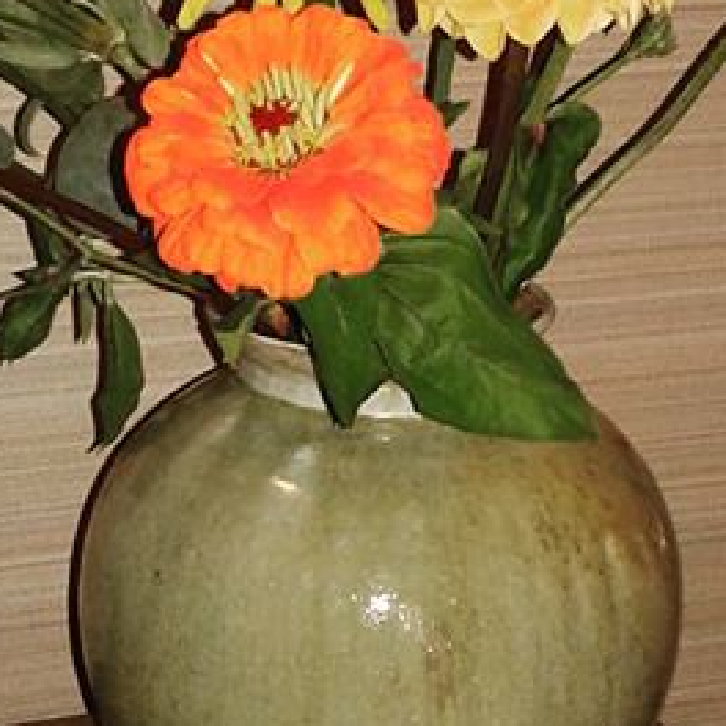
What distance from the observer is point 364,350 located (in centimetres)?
62

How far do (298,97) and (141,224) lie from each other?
0.47 ft

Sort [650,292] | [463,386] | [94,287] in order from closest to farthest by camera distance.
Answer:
[463,386] → [94,287] → [650,292]

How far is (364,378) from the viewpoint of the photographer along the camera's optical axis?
625mm

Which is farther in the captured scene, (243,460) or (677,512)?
(677,512)

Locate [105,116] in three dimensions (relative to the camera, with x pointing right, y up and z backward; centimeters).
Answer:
(-10, 10, -69)

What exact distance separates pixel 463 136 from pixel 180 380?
203 mm

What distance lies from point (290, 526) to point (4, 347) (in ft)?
0.51

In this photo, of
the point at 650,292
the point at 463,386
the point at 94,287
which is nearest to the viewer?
the point at 463,386

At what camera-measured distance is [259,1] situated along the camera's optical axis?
0.58 metres

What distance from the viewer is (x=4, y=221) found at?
0.92m

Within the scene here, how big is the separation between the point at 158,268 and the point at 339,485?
116 mm

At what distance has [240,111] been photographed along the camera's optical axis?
57cm

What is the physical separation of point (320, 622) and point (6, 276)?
0.36 metres

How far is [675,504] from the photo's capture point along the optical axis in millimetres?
1121

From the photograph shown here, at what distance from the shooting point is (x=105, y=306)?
76 cm

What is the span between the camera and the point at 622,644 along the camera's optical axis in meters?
0.68

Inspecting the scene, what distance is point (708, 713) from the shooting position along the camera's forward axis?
47.0 inches

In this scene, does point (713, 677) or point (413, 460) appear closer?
point (413, 460)

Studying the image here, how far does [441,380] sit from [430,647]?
96 millimetres

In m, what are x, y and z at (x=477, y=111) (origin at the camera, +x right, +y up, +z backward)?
(0.06, 0.14, -0.97)

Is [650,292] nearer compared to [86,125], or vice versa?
[86,125]

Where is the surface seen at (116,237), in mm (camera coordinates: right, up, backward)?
(-95, 48, -689)
